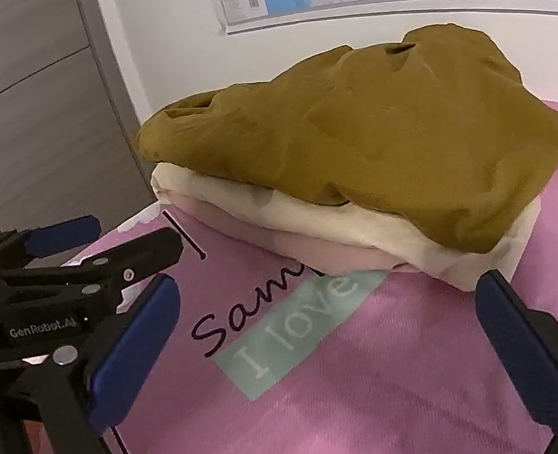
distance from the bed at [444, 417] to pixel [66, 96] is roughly 1378 millimetres
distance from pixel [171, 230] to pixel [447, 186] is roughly 146 millimetres
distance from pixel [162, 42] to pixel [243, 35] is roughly 427 millimetres
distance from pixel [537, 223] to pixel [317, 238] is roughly 170 millimetres
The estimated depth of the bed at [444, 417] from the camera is 165 millimetres.
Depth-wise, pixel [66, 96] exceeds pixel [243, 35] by 490 millimetres.
